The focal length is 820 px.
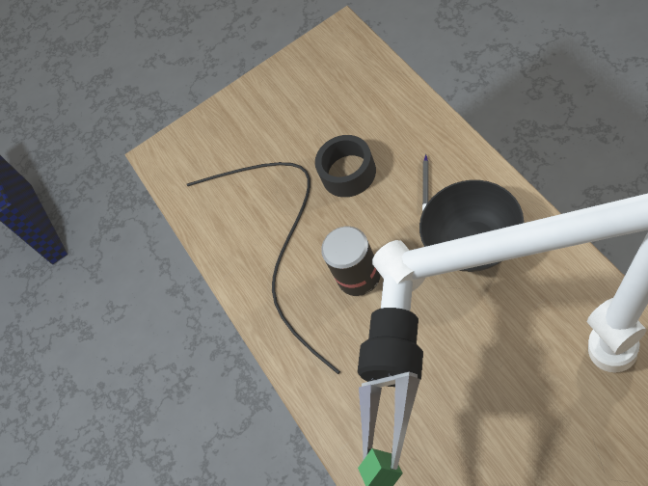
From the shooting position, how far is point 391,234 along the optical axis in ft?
4.498

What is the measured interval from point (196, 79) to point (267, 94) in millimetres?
1253

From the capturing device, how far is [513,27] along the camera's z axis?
2533 millimetres

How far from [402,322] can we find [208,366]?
1.271 meters

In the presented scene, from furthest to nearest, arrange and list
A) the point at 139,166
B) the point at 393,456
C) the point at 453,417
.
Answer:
the point at 139,166, the point at 453,417, the point at 393,456

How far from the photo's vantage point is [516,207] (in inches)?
50.41

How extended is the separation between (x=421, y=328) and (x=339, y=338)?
132mm

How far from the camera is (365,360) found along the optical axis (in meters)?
1.046

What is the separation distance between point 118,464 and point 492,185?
1.369m

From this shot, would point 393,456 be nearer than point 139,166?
Yes

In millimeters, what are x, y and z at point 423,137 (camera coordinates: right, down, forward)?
(178, -188, 1449)

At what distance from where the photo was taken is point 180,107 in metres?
2.727

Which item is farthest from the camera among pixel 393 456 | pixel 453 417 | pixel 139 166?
pixel 139 166

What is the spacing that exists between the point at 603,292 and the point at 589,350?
107mm

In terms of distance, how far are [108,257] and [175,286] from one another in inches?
10.34

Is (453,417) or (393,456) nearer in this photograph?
(393,456)

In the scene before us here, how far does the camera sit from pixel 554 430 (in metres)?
1.152

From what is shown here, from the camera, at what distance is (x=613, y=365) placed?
1.143m

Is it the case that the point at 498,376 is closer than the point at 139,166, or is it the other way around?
the point at 498,376

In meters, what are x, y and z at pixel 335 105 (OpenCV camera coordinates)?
(0.021, -0.258, 1.534)

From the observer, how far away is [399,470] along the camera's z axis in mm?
1005

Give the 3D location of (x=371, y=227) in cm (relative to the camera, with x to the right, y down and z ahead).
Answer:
(8.1, -2.7, 138.8)

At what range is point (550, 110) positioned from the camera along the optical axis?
2.354 metres
